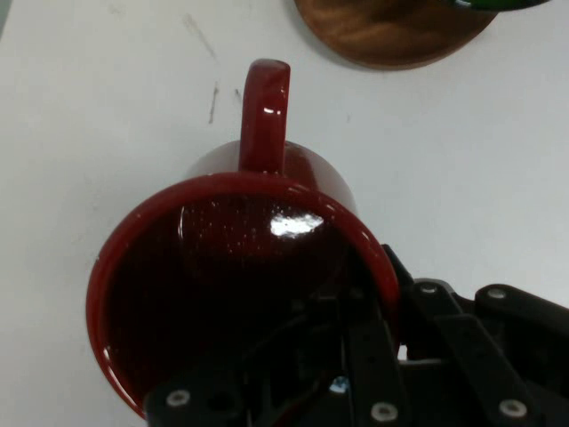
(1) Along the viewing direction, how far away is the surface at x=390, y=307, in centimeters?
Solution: 15.6 centimeters
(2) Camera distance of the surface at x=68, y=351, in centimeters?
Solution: 39.3 centimeters
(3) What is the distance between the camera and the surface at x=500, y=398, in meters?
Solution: 0.095 meters
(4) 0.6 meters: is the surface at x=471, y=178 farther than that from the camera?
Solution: no
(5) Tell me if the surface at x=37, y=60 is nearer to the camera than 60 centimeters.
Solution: yes
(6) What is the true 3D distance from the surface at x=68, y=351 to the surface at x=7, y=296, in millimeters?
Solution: 62 millimeters
